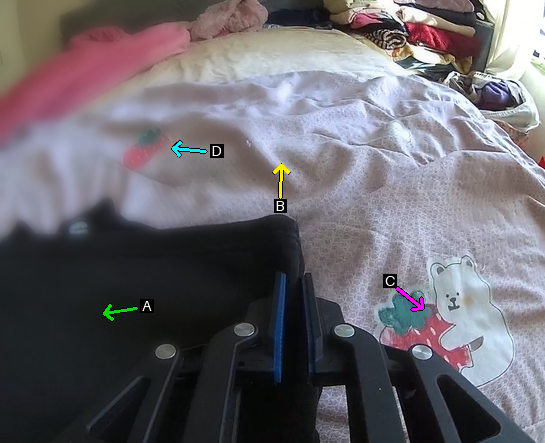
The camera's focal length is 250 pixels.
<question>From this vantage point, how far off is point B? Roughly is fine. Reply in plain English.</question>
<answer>It's about 0.20 m away.</answer>
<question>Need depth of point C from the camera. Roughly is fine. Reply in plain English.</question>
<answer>That's 0.12 m.</answer>
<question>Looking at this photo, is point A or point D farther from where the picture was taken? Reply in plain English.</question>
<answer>Point D is deeper.</answer>
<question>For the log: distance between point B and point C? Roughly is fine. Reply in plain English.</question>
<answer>Approximately 0.14 m.</answer>
